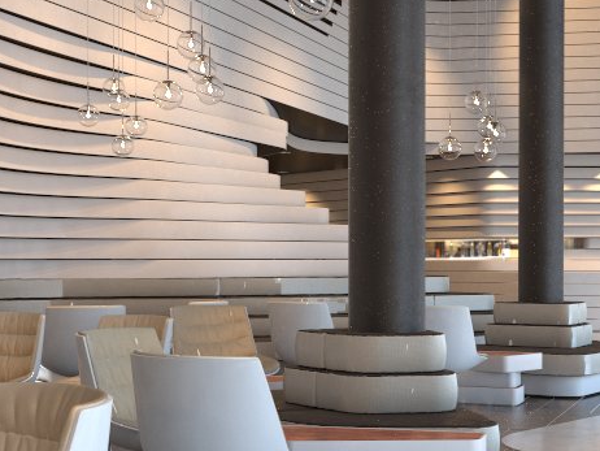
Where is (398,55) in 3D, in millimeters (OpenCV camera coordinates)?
(463, -801, 5461)

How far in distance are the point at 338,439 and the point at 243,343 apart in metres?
3.36

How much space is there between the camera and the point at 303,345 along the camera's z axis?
5.56 meters

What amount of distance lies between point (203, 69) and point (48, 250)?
12.9ft

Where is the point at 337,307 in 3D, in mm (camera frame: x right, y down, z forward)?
(350, 776, 10803)

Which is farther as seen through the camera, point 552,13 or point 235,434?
point 552,13

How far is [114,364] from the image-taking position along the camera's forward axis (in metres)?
4.94

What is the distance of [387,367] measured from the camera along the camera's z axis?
5.23m

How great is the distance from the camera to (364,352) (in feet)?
17.2

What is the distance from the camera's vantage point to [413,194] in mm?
5479

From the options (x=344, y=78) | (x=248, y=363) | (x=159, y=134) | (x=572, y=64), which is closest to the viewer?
(x=248, y=363)

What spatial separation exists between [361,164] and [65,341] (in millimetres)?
2996

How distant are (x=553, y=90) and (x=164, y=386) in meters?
6.77

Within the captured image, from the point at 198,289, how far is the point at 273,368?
329cm

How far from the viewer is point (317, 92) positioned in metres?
14.3

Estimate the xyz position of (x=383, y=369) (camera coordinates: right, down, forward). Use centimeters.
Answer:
(38, 66, 523)

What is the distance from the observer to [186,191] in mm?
10685

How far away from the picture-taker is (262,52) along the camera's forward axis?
41.9 feet

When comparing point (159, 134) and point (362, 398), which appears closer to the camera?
point (362, 398)

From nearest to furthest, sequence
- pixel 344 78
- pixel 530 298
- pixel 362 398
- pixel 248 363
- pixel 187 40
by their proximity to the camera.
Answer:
pixel 248 363
pixel 362 398
pixel 187 40
pixel 530 298
pixel 344 78

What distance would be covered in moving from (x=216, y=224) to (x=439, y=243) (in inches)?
363

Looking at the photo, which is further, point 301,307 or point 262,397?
point 301,307

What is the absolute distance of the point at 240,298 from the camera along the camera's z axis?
10.5 meters
